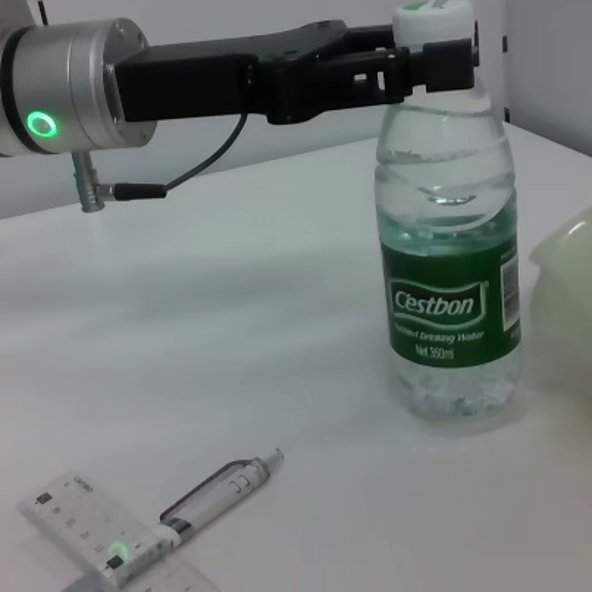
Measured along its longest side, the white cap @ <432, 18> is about 3 centimeters.
